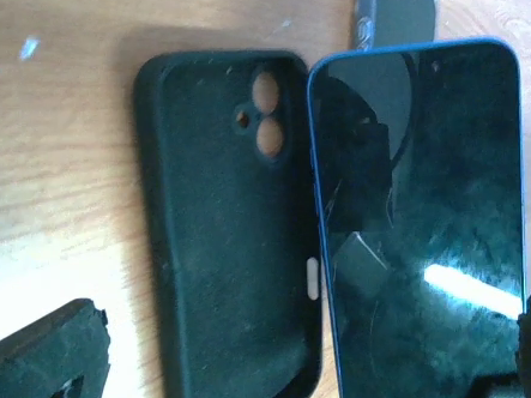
(1) Which side of the phone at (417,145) would you tap to send it toward the middle of the picture, right or left?
Solution: right
(2) After the wrist spins the camera 180 degrees about its viewing axis, where does the phone appear, left or right?
Solution: left
